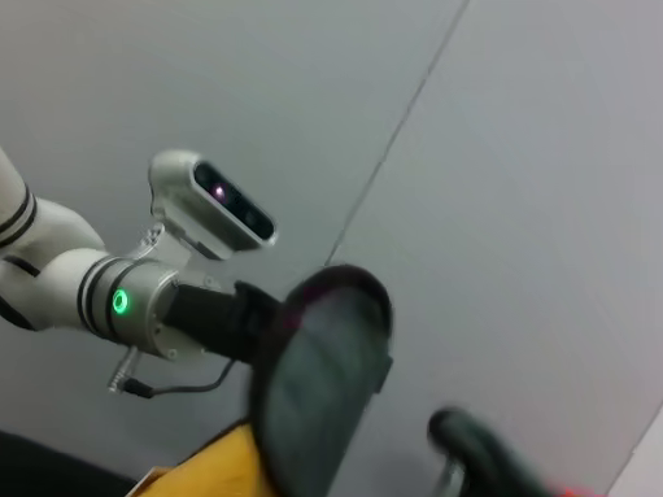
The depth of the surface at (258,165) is seventy-one centimetres.
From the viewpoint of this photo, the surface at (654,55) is seventy-six centimetres away.
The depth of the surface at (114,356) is seventy-two centimetres.
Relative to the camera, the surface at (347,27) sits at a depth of seventy centimetres.
